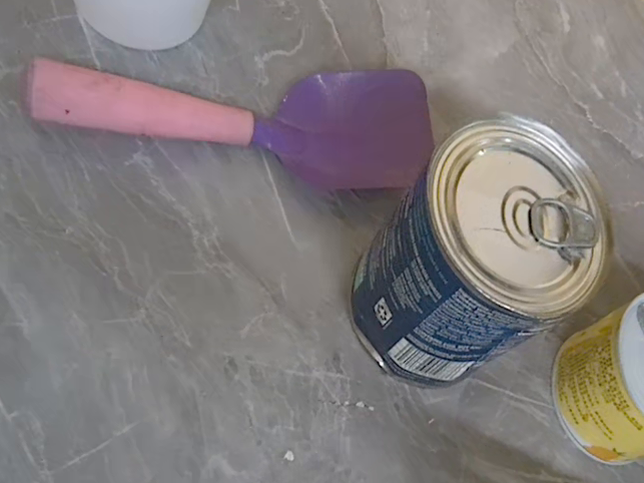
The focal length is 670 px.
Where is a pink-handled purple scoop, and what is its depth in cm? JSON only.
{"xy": [346, 131], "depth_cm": 37.0}
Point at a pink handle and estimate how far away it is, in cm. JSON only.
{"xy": [85, 98], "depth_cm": 30.0}
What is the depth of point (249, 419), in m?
0.312
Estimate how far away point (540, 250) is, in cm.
27.3
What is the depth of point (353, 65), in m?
0.404
